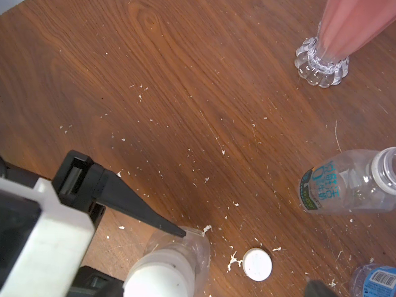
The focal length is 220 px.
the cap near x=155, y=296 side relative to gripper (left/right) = Left
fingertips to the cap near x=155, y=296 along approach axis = 22 millimeters
